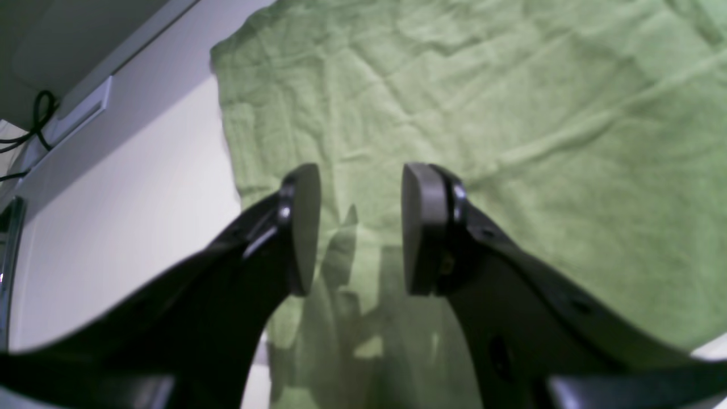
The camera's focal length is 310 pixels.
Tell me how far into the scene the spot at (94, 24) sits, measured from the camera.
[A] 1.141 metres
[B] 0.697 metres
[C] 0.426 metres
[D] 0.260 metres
[C] 0.426 metres
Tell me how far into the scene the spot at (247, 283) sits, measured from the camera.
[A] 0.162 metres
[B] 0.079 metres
[B] 0.079 metres
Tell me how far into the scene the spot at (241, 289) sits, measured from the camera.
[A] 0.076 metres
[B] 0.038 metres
[A] 0.076 metres
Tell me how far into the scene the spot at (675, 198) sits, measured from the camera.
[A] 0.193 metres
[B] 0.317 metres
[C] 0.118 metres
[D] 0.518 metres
[C] 0.118 metres
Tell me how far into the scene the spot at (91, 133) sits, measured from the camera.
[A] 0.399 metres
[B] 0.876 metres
[A] 0.399 metres
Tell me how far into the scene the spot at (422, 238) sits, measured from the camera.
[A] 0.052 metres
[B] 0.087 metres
[B] 0.087 metres
